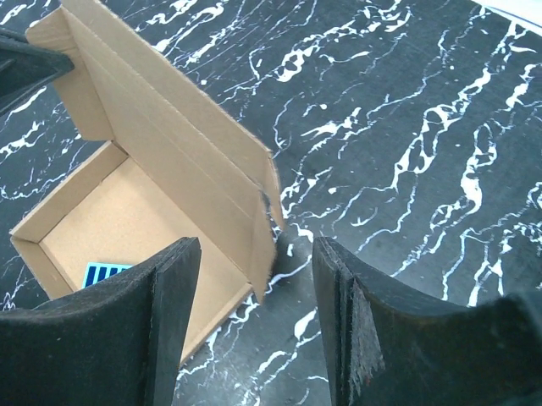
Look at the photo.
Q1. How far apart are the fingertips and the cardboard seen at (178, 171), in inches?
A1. 4.8 in

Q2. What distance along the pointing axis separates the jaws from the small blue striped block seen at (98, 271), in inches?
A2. 2.7 in

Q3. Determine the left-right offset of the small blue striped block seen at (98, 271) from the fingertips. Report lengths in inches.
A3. left 5.9 in

